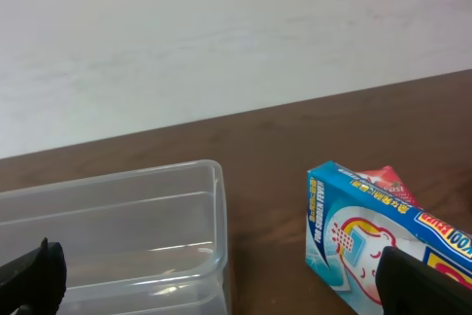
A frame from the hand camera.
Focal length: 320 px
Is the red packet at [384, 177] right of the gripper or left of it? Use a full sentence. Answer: Aligning the TCP with the red packet at [384, 177] requires a shift to the right.
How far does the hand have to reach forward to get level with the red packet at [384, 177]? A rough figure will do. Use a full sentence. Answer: Depth-wise, along the approach, the red packet at [384, 177] lies in front of the fingers by 22 centimeters.
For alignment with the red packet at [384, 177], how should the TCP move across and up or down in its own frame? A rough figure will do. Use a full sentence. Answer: In the tool frame, pointing the fingers straight at the red packet at [384, 177] calls for a shift of 17 centimeters to the right and 9 centimeters down.
